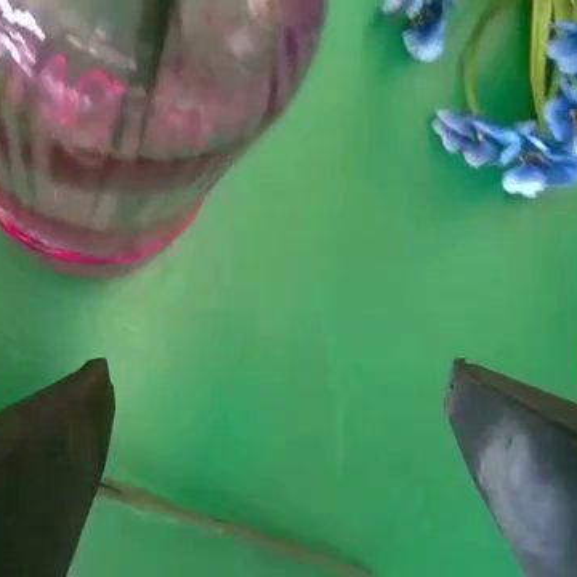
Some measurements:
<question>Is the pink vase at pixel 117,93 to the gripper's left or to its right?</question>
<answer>Left.</answer>
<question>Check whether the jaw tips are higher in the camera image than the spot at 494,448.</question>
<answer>Yes.</answer>
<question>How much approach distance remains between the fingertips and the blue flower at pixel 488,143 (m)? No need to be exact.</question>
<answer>0.12m from the fingertips.</answer>
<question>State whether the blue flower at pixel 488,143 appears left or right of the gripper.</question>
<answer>From what I can see, right.</answer>
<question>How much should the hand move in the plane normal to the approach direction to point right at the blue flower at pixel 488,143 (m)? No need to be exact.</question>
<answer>Go 0.09m to the right and 0.04m up.</answer>
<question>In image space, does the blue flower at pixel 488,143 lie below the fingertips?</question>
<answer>No.</answer>
